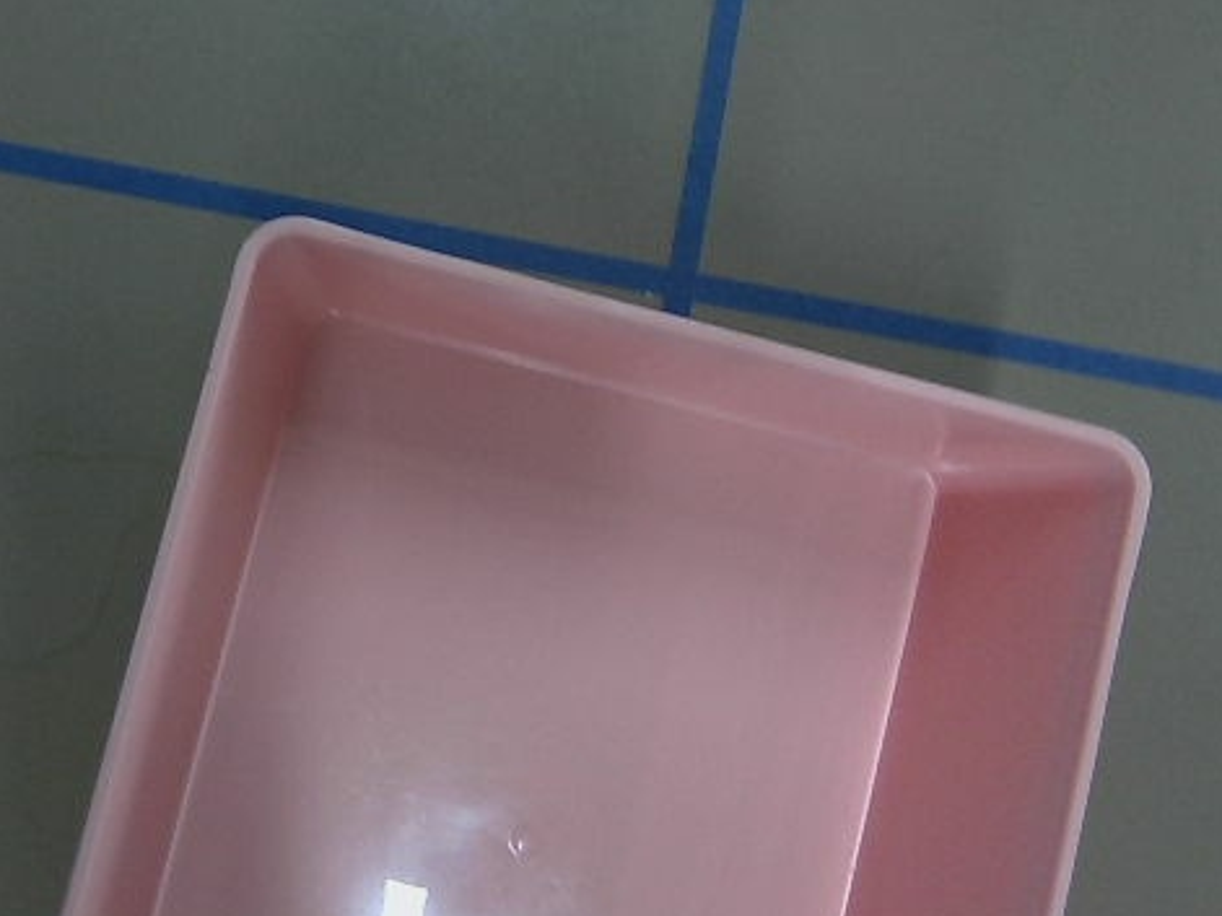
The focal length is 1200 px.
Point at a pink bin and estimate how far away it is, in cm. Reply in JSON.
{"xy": [605, 655], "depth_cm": 40.2}
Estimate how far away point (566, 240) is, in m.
0.413
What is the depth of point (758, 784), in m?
0.401
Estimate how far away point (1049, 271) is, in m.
0.424
